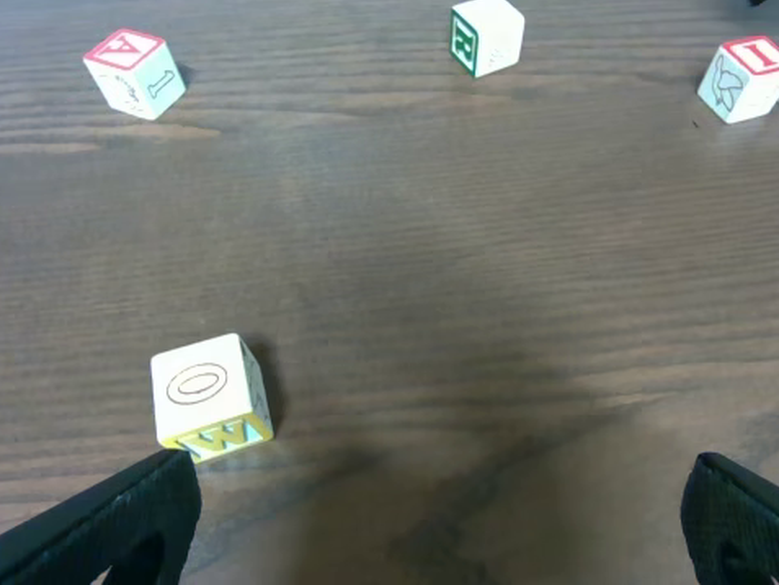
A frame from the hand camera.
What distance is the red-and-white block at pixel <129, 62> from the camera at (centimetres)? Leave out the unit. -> 26.1
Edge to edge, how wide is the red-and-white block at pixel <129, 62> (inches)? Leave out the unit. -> 1.6
